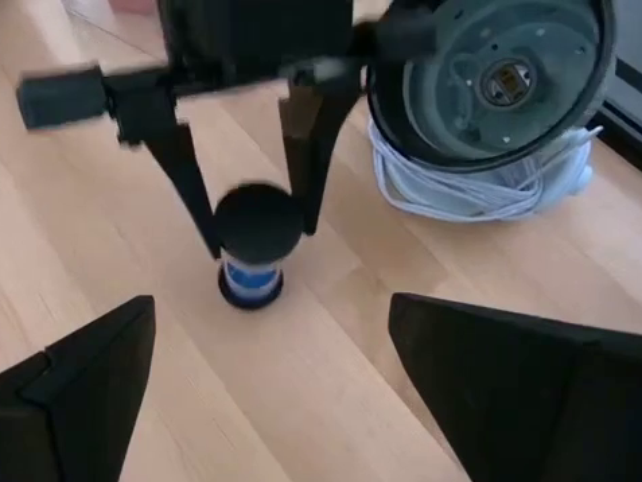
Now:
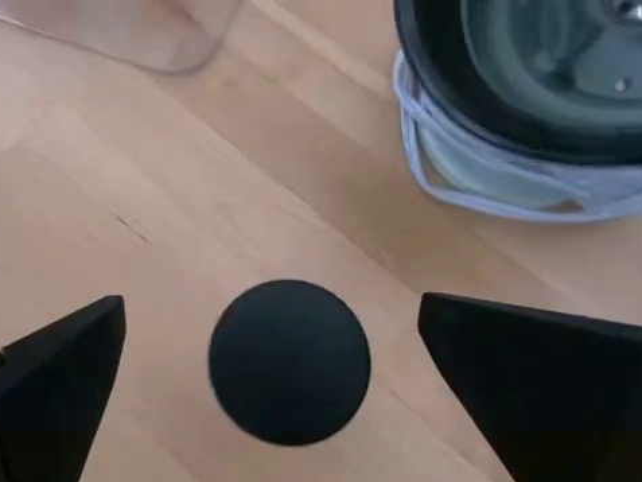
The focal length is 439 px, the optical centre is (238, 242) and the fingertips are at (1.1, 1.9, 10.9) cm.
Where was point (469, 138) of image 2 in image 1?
[416, 167]
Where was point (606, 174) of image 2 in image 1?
[496, 192]
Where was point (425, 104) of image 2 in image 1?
[390, 149]
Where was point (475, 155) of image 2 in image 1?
[420, 179]
